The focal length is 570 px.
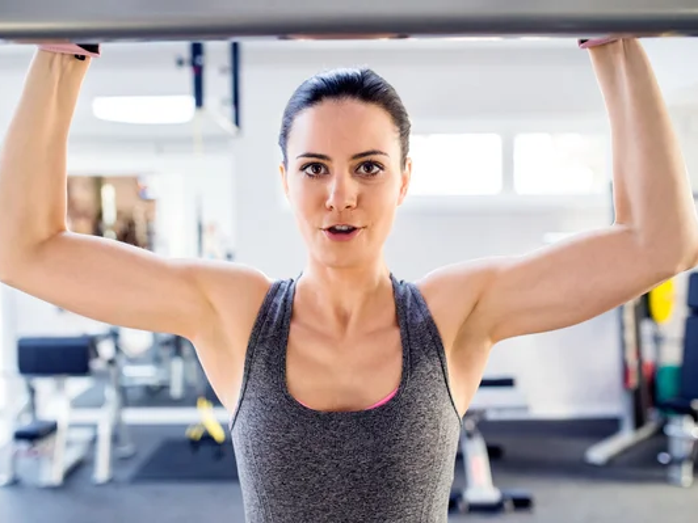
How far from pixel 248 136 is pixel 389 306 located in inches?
144

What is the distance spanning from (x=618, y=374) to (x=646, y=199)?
4.18 meters

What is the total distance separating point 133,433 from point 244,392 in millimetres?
3919

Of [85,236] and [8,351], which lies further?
[8,351]

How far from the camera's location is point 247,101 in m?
4.25

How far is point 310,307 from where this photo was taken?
34.3 inches

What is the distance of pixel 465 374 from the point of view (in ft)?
2.80

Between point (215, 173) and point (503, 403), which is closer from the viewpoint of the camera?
point (503, 403)

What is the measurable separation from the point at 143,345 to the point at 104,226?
4.02ft

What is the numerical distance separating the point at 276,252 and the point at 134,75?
5.42ft

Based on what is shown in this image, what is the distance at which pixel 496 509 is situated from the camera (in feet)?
10.0

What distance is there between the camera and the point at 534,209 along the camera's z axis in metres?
4.34

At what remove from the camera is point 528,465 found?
3.66 metres

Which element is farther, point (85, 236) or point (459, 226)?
point (459, 226)

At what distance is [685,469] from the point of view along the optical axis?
11.0 feet

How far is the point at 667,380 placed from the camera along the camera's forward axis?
4.04 m

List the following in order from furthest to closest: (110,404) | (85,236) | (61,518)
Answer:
(110,404) → (61,518) → (85,236)

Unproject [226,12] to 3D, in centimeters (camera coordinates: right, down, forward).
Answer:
(-8, -17, 38)

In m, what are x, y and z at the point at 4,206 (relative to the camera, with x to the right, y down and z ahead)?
(-0.41, -0.07, 0.67)

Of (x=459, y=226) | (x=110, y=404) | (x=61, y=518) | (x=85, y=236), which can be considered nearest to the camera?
(x=85, y=236)

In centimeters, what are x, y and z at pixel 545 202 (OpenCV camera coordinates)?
(148, -45, 431)

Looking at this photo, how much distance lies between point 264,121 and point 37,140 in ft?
12.2

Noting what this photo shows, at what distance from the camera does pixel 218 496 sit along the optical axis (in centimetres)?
323
